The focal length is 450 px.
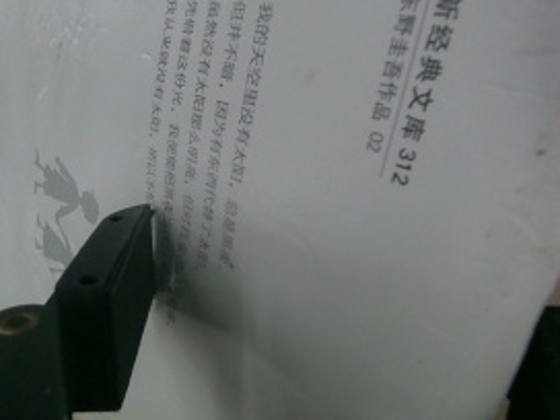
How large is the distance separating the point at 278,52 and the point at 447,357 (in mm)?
57

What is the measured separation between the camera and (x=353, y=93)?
74 mm

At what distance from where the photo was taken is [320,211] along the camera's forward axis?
0.078 metres

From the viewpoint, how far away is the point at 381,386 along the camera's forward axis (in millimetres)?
73

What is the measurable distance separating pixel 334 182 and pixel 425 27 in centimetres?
2.6

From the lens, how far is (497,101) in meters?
0.064

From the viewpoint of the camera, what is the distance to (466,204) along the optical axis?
0.066 meters

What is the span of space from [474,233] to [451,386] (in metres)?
0.023

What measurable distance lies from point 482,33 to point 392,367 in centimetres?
5.0

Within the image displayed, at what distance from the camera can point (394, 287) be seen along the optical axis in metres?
0.071

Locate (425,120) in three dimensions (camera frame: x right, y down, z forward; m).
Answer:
(0.021, -0.013, 0.069)

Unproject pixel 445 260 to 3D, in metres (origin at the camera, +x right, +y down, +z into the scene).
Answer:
(0.023, 0.007, 0.067)

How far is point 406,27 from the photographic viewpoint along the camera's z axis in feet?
0.227

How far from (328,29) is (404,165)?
0.026 m

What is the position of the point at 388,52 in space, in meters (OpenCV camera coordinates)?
(0.016, -0.024, 0.071)

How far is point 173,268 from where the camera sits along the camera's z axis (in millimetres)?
103

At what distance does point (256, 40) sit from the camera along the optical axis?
0.084 meters
